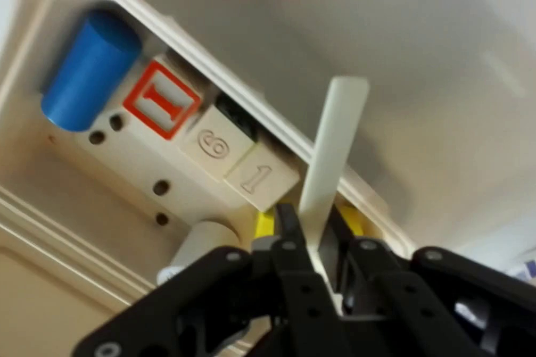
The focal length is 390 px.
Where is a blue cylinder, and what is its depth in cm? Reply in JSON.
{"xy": [106, 48], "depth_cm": 18.8}
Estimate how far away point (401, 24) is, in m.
0.188
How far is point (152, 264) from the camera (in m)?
0.271
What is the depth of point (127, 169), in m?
0.257
